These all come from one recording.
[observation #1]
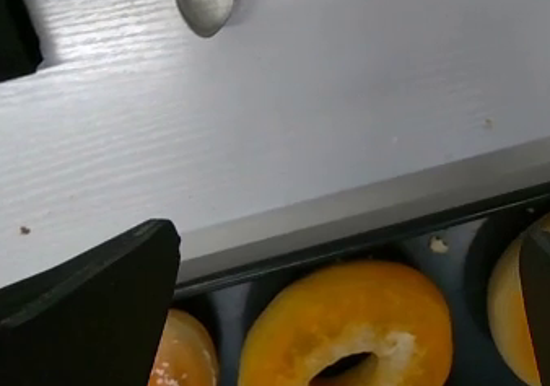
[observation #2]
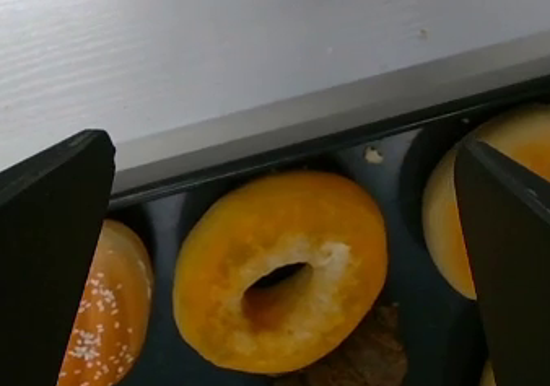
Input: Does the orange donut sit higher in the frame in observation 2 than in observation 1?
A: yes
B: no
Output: A: yes
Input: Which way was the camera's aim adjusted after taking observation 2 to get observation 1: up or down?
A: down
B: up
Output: B: up
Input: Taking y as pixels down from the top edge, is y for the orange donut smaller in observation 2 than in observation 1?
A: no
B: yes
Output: B: yes
